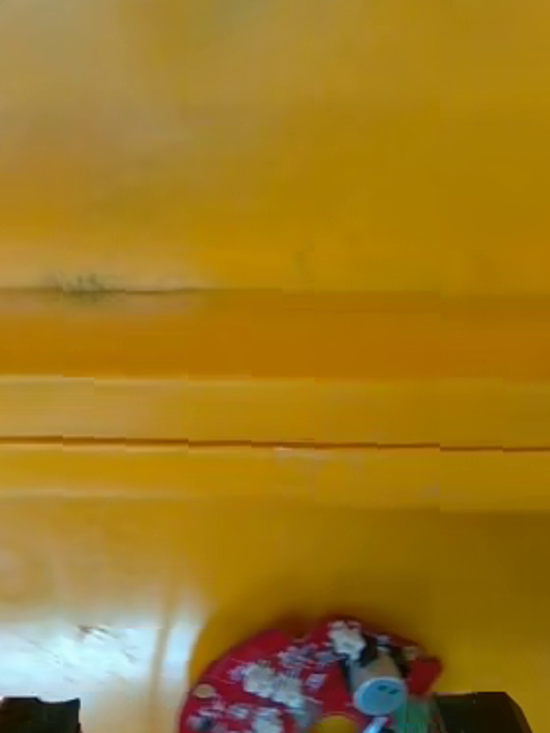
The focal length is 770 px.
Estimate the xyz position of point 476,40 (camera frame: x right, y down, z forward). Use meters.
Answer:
(0.054, -0.087, 0.205)

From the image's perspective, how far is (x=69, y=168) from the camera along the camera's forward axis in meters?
0.217

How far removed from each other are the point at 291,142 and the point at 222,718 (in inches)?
7.30

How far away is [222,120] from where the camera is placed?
8.37 inches

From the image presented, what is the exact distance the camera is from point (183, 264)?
8.87 inches

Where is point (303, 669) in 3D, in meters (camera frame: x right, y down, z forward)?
(0.009, 0.099, 0.254)

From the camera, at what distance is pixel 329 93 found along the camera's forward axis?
0.688ft

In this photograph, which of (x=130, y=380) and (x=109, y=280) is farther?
(x=109, y=280)

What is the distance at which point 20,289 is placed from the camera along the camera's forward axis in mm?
229

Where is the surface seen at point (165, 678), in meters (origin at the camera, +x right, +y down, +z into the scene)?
(-0.038, 0.110, 0.271)

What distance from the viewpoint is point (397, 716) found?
266 millimetres

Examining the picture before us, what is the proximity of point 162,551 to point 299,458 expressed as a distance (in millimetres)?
102

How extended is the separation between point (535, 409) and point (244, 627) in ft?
0.464

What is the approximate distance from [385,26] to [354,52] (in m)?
0.010

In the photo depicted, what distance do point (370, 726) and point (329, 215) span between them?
17.6cm

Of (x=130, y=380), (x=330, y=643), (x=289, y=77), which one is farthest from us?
(x=330, y=643)

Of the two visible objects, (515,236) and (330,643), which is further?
(330,643)

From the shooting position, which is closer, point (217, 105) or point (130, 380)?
point (130, 380)

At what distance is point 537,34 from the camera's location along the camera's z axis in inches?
8.04

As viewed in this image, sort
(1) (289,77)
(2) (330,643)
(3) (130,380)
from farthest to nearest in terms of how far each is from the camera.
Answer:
(2) (330,643) → (1) (289,77) → (3) (130,380)

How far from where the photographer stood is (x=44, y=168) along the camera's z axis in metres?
0.217

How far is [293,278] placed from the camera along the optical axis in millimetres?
226

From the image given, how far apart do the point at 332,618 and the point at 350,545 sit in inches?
1.03
